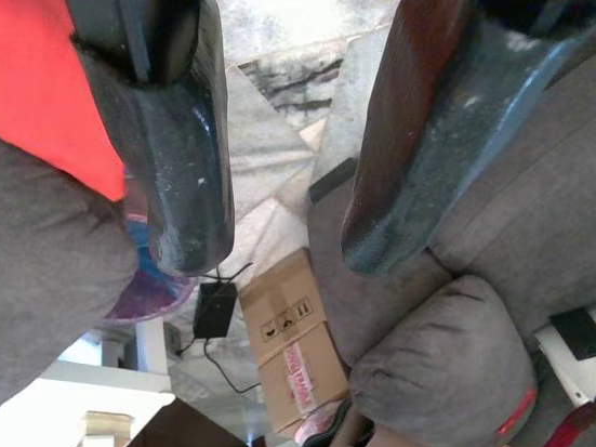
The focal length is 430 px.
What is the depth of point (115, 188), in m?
0.354
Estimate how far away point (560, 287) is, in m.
0.750
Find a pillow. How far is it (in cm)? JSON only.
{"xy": [446, 379], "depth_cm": 64.6}
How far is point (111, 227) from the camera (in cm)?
36.0
